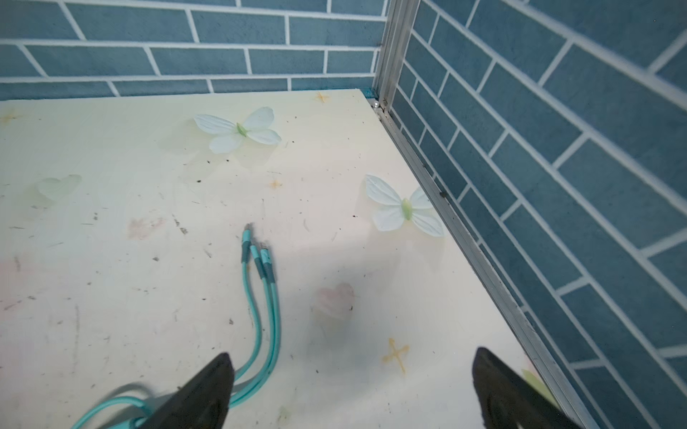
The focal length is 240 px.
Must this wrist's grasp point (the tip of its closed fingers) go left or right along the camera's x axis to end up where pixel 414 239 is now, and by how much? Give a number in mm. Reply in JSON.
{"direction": "right", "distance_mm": 76}

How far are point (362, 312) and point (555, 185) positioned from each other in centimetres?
22.2

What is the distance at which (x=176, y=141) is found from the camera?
30.1cm

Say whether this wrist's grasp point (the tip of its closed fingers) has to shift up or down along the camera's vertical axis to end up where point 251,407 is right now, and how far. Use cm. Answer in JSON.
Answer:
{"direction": "down", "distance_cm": 7.2}

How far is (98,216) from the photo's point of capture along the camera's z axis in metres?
0.231

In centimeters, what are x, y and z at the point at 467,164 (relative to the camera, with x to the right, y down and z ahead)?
(16.4, -7.8, 33.6)

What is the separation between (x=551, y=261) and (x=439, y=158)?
0.201m

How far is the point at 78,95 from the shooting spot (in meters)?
0.340

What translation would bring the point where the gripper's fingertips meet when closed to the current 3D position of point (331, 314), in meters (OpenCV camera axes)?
(-0.015, 0.025, 0.122)

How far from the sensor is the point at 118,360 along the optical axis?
0.175 meters

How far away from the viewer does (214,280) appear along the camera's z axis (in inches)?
8.49

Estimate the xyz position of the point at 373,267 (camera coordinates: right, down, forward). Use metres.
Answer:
(0.025, 0.042, 0.248)

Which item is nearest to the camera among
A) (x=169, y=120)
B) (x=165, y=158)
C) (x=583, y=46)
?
(x=583, y=46)

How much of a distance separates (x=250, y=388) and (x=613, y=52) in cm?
35.8

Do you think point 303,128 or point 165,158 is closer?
point 165,158

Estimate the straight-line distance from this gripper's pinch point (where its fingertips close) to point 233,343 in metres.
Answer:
0.139

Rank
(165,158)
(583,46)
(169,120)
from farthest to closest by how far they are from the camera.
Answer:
(169,120) → (165,158) → (583,46)

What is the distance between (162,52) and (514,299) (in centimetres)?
56.2

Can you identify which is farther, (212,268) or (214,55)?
(214,55)

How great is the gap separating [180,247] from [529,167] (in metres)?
0.361

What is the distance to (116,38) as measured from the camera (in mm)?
309

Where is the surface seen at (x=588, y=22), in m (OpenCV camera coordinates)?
(0.190, -0.151, 0.193)

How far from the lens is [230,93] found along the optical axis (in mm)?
370

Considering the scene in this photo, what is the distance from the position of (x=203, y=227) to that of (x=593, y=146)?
0.361 metres

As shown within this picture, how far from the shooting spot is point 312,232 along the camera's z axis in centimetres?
26.0

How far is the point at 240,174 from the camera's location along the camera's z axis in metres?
0.288

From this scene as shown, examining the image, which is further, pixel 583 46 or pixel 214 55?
pixel 214 55
